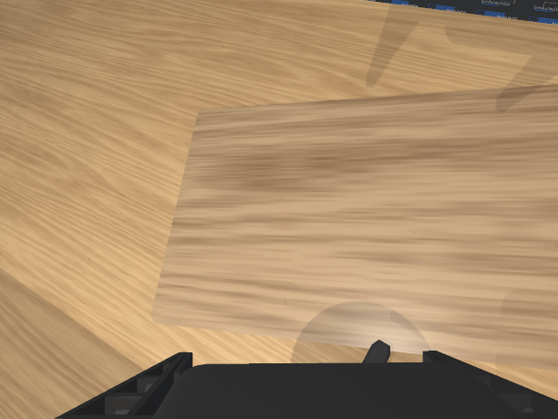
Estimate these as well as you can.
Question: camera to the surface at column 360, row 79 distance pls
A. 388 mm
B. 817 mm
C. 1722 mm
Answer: A

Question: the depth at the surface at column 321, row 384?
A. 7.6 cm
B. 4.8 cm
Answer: A

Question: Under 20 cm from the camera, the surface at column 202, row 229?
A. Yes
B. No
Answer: B

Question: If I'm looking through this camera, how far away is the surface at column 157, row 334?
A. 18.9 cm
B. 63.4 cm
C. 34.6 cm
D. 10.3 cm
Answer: C

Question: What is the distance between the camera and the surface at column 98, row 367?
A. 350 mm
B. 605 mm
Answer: A

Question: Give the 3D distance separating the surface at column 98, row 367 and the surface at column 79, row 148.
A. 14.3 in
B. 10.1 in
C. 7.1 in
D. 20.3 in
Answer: B

